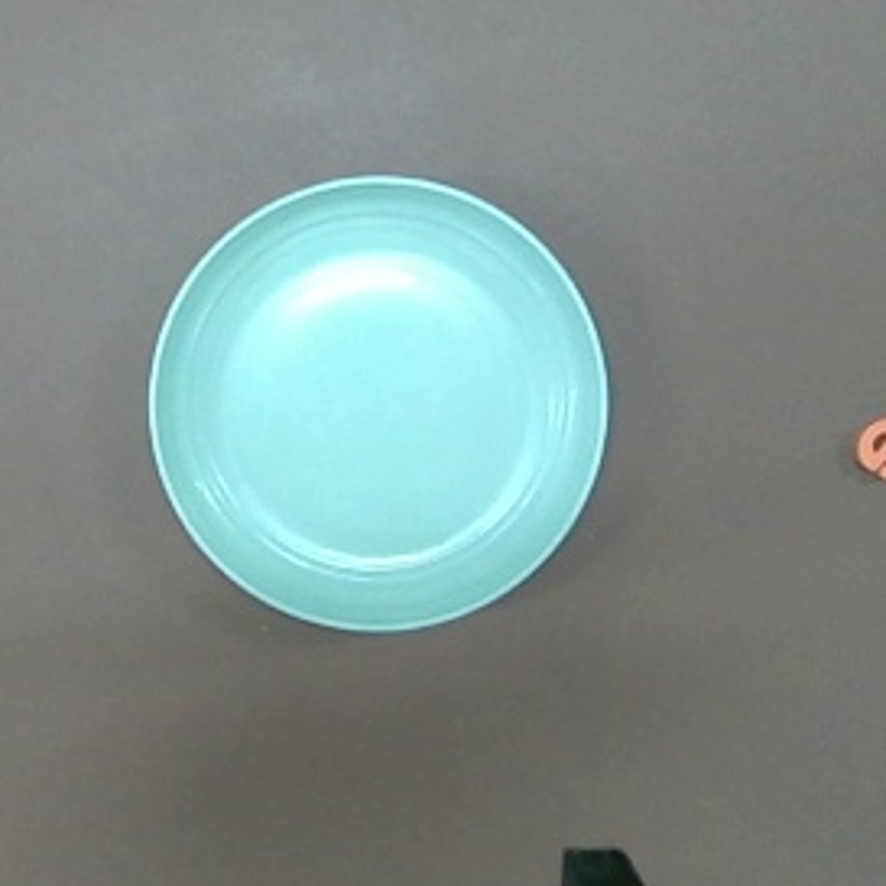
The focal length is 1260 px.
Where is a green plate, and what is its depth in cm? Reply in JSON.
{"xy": [381, 378], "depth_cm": 56.0}
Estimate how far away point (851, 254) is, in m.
0.554
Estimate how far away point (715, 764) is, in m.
0.572
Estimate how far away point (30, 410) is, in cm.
57.5
